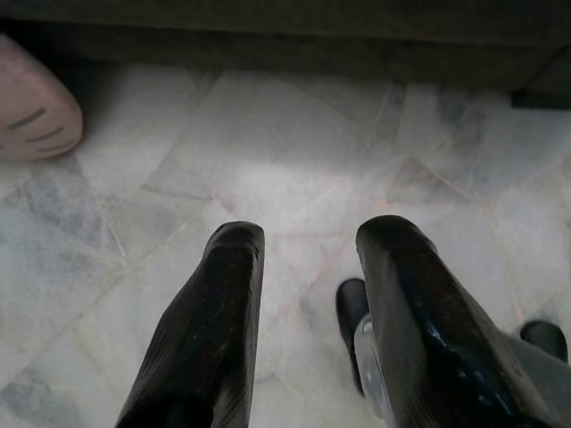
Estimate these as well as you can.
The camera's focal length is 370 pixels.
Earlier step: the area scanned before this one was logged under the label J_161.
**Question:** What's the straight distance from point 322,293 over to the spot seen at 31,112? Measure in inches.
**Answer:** roughly 23.0 in

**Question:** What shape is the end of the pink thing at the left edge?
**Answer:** Rounded

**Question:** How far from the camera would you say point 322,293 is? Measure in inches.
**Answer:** Close to 25.3 in.

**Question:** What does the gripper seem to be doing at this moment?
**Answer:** Hovering open, holding nothing between its fingers

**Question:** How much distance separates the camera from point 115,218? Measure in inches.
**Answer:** That's 28.2 in.

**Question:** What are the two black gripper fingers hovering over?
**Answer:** A marble-patterned floor

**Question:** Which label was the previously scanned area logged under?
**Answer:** The previously scanned area was logged under J_161.

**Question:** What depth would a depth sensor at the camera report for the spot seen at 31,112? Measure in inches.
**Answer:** Estimated at 23.8 in.

